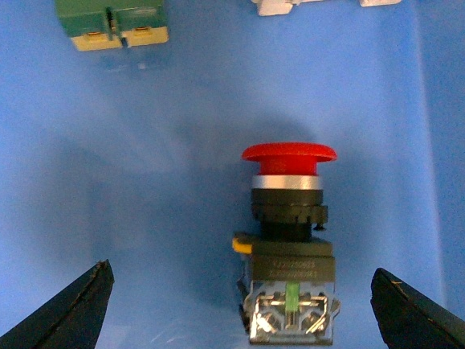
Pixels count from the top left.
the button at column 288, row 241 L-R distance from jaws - Right by 0.02 m.
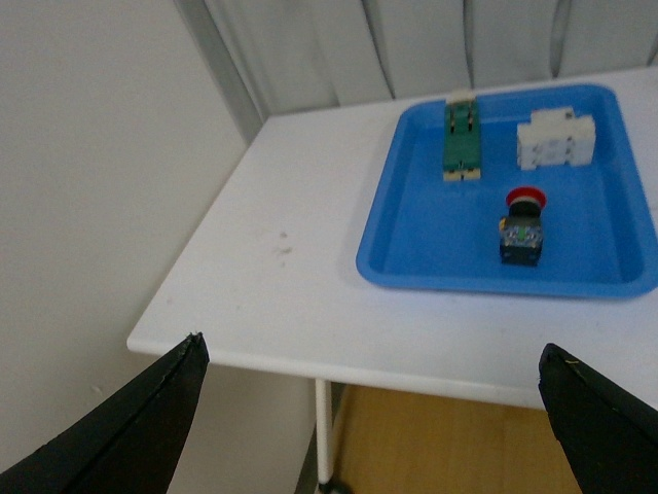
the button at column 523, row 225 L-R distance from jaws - Right by 0.18 m.
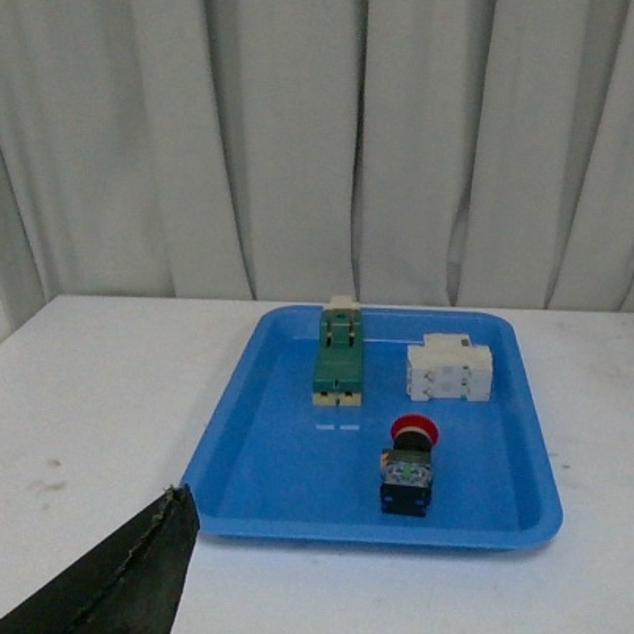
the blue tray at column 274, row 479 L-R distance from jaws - Left by 0.09 m.
